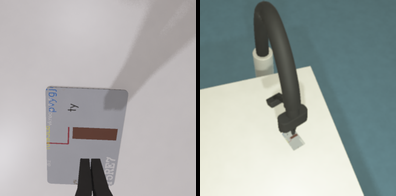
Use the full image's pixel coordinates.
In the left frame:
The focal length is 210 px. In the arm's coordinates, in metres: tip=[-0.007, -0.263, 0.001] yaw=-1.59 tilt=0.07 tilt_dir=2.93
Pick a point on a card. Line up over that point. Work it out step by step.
Card: at (83, 131)
Spot straight below the gripper: (87, 136)
Offset right in the picture ≈ -0.004 m
Offset up in the picture ≈ 0.005 m
Picture right, in the arm's axes = (cos(yaw), sin(yaw)) = (cos(-1.59), sin(-1.59)) = (-0.019, -1.000)
Picture up, in the arm's axes = (-sin(yaw), cos(yaw)) = (1.000, -0.019)
Move = offset right × picture right + offset up × picture up = -0.004 × (-0.019, -1.000) + 0.005 × (1.000, -0.019) = (0.005, 0.004) m
New position = tip + move = (-0.007, -0.263) + (0.005, 0.004) = (-0.002, -0.259) m
Length of the move = √(0.005² + 0.004²) = 0.006 m
Lined up to begin with (within 0.02 m)? 0.006 < 0.02, so yes
